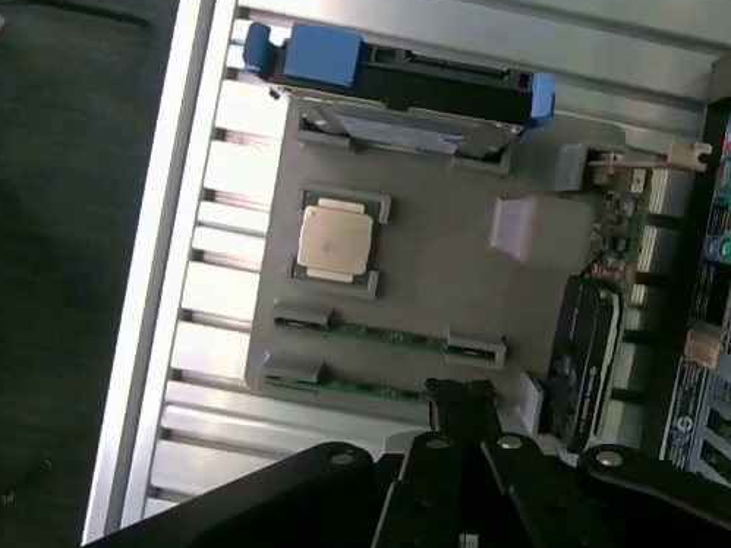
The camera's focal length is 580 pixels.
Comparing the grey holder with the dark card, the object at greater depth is the grey holder.
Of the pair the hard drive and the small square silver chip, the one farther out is the small square silver chip.
